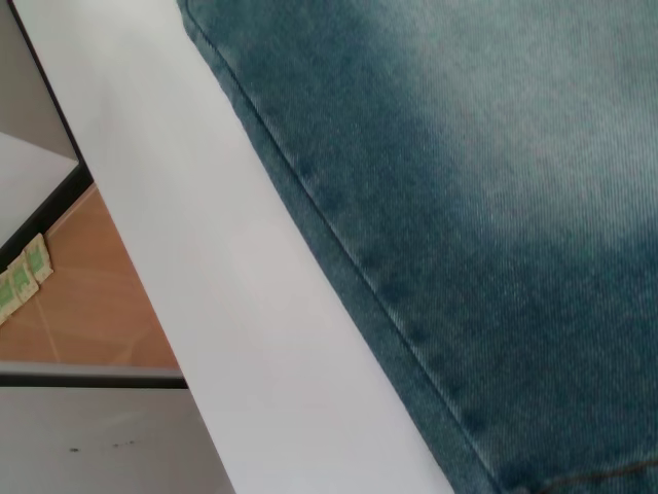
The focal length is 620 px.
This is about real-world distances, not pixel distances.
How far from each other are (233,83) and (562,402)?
0.192 m

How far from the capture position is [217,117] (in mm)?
293

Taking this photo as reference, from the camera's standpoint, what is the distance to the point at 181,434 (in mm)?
604

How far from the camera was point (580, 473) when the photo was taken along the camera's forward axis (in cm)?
19.1

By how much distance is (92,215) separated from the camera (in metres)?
1.510

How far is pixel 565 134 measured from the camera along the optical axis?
213mm

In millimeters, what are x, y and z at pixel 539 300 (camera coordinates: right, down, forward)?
(67, 17, 207)

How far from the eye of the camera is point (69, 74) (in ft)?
1.165

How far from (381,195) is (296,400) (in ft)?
0.286

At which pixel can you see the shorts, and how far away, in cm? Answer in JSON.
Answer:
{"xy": [494, 206], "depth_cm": 22.0}

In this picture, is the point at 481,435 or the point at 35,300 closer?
the point at 481,435

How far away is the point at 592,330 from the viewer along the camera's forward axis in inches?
7.77

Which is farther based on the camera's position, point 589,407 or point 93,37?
point 93,37

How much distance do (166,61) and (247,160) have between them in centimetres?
8.1

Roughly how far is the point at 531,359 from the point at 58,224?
1.569 metres

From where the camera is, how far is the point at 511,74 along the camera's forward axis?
0.742ft

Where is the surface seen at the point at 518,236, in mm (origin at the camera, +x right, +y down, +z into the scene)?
(63, -4, 214)
